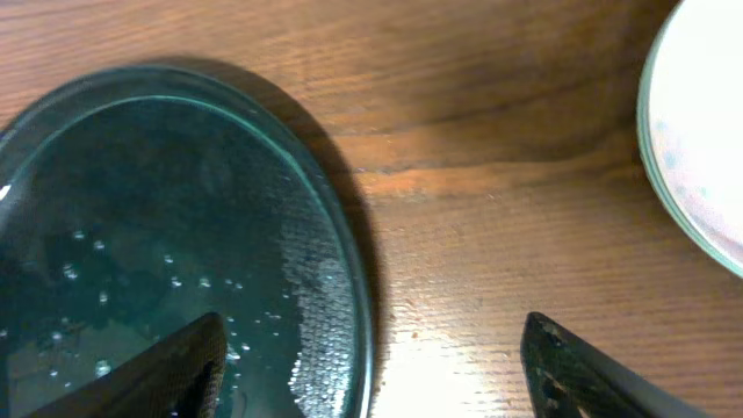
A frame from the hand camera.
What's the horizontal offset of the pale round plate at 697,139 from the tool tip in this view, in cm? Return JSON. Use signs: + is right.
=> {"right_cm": 16.3}
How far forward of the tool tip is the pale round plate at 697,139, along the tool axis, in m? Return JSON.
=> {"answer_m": 0.112}
